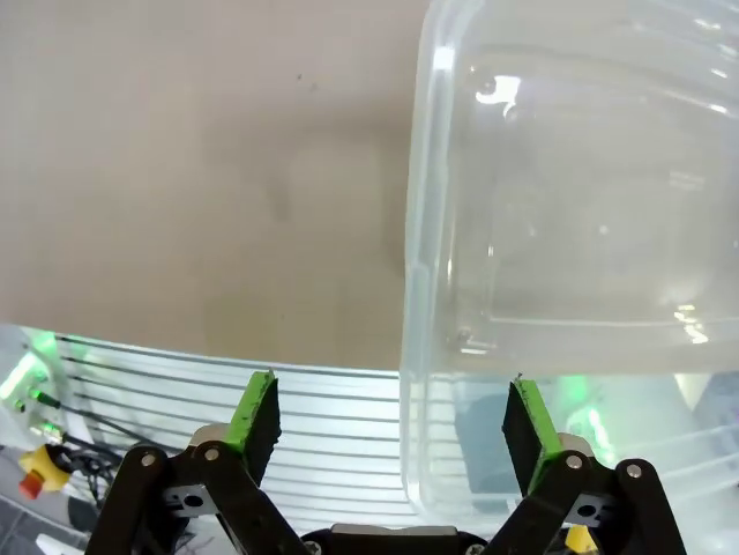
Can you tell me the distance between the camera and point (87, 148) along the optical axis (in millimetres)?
187

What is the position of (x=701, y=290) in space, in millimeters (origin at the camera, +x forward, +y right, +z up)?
(211, 216, -5)

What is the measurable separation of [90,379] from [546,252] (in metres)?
0.528

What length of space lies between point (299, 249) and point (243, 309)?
0.050 metres

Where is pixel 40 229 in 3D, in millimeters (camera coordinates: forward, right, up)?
(207, -210, 34)

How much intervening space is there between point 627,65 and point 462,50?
3.45 inches

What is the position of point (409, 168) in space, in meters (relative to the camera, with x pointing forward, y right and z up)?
(0.191, 0.019, 0.054)

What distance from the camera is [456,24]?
0.530 ft

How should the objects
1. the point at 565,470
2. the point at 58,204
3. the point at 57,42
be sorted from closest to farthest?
the point at 565,470
the point at 57,42
the point at 58,204

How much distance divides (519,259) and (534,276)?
1.4 cm

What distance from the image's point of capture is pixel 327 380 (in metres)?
0.426

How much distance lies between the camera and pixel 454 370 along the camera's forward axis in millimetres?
239

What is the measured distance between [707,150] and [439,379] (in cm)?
21.4

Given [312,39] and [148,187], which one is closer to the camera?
[312,39]

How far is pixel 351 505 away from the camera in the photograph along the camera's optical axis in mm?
514

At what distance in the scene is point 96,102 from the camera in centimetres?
17.7

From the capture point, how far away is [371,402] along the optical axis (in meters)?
0.436

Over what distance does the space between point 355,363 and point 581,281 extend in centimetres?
13.7

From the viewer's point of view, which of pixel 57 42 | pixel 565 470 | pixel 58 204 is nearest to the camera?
pixel 565 470

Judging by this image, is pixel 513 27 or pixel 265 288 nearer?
pixel 513 27

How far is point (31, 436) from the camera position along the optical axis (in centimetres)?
40.3

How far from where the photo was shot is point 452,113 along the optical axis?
18.0 cm

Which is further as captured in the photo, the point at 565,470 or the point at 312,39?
the point at 312,39
